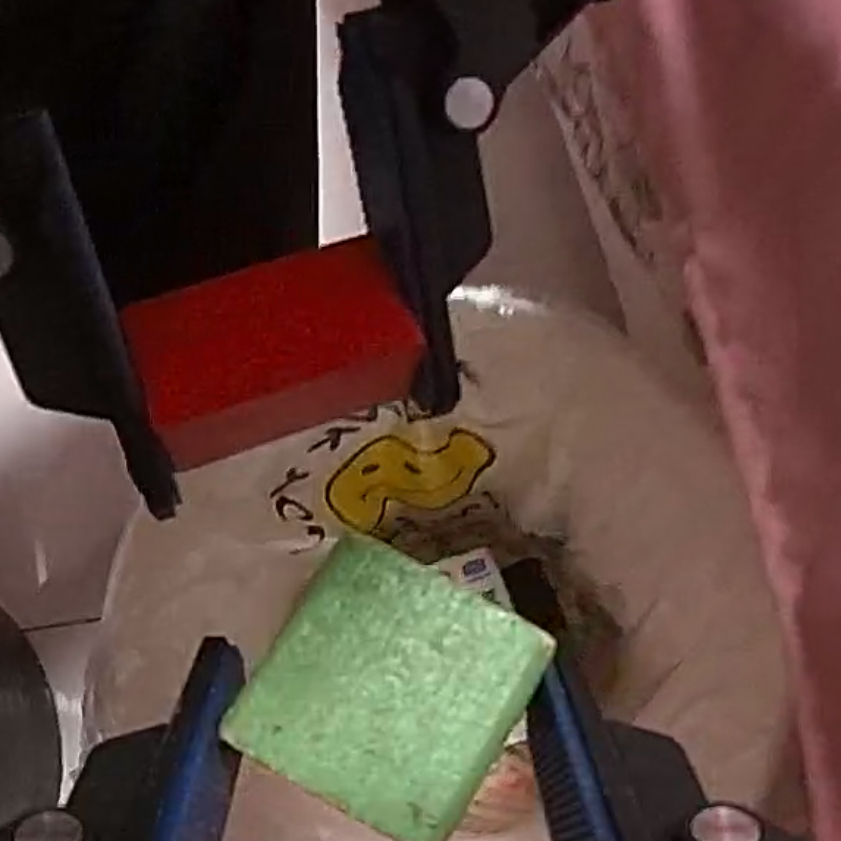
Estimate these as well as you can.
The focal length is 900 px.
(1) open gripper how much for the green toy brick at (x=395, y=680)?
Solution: approx. 2.8 cm
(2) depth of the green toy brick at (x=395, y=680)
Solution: approx. 9.8 cm
